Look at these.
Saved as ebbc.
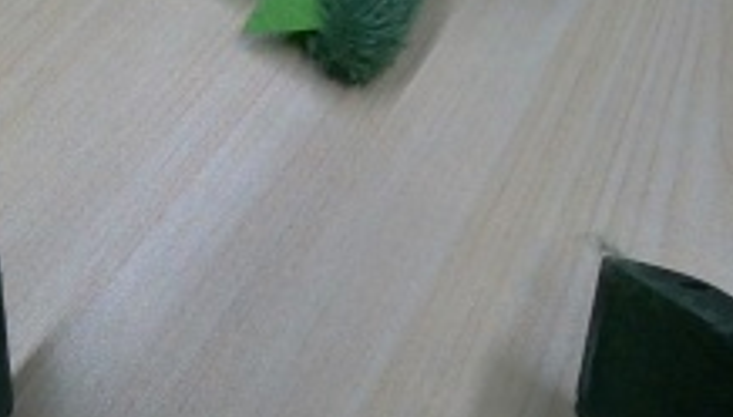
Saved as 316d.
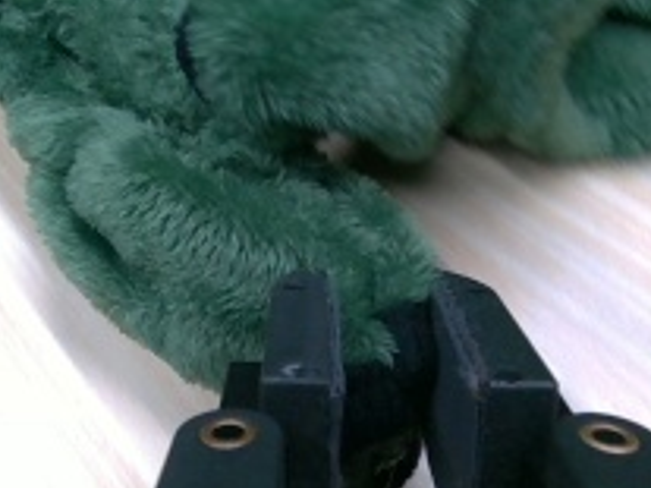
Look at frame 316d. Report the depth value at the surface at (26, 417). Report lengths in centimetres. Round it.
13

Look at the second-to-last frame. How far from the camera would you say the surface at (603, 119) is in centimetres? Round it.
14

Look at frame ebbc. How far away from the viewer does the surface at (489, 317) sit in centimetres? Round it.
11

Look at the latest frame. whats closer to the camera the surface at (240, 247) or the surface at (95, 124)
surface at (240, 247)

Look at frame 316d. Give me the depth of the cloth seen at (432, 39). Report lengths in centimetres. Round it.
11

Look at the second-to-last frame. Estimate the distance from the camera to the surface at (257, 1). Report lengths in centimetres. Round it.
14

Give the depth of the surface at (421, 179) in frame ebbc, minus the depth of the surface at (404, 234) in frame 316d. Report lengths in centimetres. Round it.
3

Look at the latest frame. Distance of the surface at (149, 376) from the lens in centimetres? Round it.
13

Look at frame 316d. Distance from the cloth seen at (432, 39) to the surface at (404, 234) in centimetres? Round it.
3

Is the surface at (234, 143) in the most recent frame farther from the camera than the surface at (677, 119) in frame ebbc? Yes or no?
No

